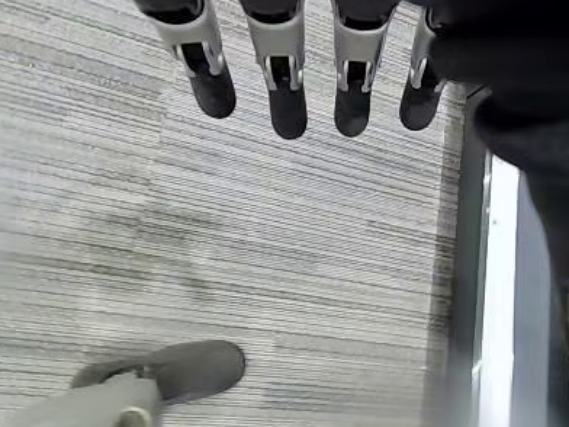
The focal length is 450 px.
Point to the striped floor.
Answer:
(51,192)

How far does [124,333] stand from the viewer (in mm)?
545

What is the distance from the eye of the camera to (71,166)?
1.829ft

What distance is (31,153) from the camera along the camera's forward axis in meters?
0.550

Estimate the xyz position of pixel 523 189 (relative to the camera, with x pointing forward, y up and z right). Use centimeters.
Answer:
(50.5, 2.8, 28.3)

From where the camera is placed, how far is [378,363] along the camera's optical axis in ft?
1.992

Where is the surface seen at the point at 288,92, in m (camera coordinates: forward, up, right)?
(0.166, 0.044, 0.002)

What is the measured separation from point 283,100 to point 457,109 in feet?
1.995

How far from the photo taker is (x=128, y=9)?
1.967ft

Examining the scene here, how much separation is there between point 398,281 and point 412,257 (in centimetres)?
4.2

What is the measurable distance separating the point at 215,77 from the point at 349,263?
1.621 ft

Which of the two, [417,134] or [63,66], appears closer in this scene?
[63,66]

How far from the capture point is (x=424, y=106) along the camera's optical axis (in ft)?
0.576

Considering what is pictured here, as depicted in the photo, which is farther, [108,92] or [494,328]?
[108,92]

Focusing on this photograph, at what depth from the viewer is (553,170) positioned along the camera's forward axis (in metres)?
0.057

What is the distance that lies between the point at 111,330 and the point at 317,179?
1.002 ft

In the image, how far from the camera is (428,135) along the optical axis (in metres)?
0.680

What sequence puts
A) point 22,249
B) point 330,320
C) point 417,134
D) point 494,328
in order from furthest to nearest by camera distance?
1. point 417,134
2. point 330,320
3. point 22,249
4. point 494,328
